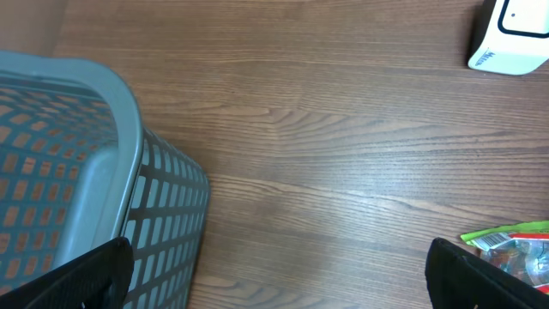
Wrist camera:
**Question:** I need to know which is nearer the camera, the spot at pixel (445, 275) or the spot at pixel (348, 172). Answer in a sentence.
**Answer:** Comparing how far the spot at pixel (445, 275) and the spot at pixel (348, 172) are from the camera, the nearer is the spot at pixel (445, 275).

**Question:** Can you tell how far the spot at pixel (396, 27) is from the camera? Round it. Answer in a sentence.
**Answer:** Measured from the camera, the spot at pixel (396, 27) is 47 cm away.

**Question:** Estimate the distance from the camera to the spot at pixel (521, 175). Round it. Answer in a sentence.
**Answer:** The estimated depth of the spot at pixel (521, 175) from the camera is 40 cm.

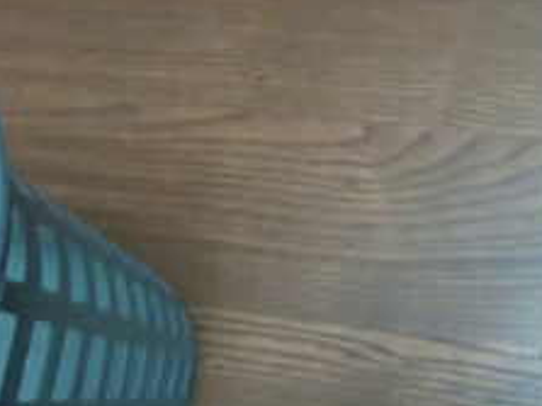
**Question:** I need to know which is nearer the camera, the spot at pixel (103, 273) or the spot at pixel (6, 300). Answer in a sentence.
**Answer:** Comparing how far the spot at pixel (103, 273) and the spot at pixel (6, 300) are from the camera, the nearer is the spot at pixel (6, 300).

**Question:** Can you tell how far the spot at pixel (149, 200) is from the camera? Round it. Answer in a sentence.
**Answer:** Measured from the camera, the spot at pixel (149, 200) is 51 cm away.

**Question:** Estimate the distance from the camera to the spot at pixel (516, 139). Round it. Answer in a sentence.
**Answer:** The estimated depth of the spot at pixel (516, 139) from the camera is 45 cm.

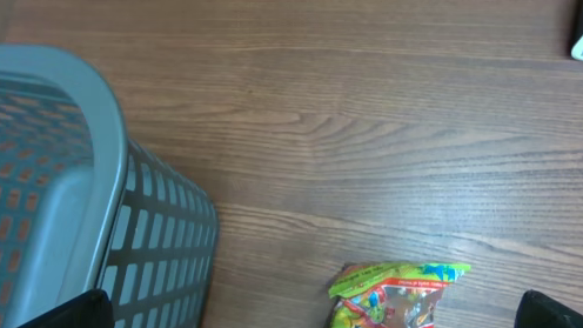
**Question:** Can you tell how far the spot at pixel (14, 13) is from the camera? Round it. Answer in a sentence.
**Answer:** Measured from the camera, the spot at pixel (14, 13) is 61 cm away.

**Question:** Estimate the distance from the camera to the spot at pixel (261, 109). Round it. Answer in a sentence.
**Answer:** The estimated depth of the spot at pixel (261, 109) from the camera is 50 cm.

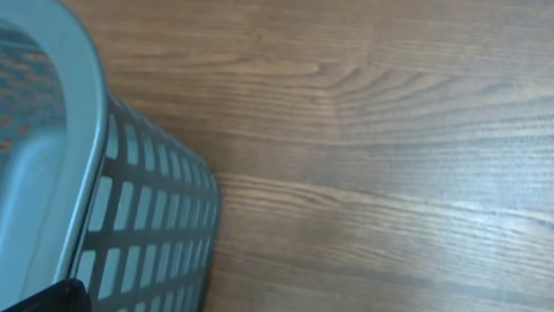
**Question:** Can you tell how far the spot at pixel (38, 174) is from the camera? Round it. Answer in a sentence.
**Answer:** Measured from the camera, the spot at pixel (38, 174) is 53 cm away.

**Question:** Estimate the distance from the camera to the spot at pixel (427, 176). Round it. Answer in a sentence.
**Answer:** The estimated depth of the spot at pixel (427, 176) from the camera is 43 cm.

